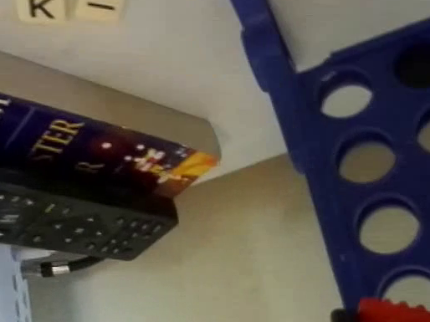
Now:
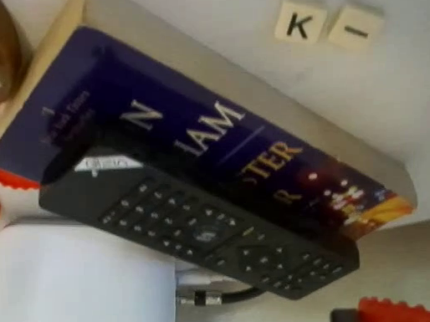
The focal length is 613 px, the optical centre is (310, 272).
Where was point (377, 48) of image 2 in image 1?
[129, 18]
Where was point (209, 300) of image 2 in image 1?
[56, 270]
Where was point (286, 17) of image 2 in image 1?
[23, 0]
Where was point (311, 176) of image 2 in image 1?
[105, 146]
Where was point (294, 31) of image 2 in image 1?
[38, 12]
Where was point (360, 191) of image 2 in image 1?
[160, 152]
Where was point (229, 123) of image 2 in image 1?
out of view
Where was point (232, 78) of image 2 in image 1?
out of view
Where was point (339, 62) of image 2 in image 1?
[98, 35]
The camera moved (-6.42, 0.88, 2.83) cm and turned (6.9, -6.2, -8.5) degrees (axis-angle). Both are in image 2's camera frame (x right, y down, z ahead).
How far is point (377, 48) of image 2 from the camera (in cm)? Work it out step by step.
Same point in image 1: (129, 18)
Lens distortion: small
Without the rotation = (129, 18) rotated by (-6.9, 6.2, 8.5) degrees = (236, 88)
Disparity in x = 236 - 377 = -141 px
Pixels from centre = 236 - 310 = -74 px
Depth = (focal length · move right - pixels from centre · move ahead) / disparity = (613 · (-6.42) - (-74) · 2.83) / (-141) = (-3935.46 - (-209.42)) / (-141) = -3726.04 / (-141) = 26.4 cm
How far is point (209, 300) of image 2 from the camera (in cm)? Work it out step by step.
Same point in image 1: (56, 270)
Lens distortion: small
Without the rotation = (56, 270) rotated by (-6.9, 6.2, 8.5) degrees = (127, 311)
Disparity in x = 127 - 209 = -82 px
Pixels from centre = 127 - 310 = -183 px
Depth = (focal length · move right - pixels from centre · move ahead) / disparity = (613 · (-6.42) - (-183) · 2.83) / (-82) = (-3935.46 - (-517.89)) / (-82) = -3417.57 / (-82) = 41.7 cm
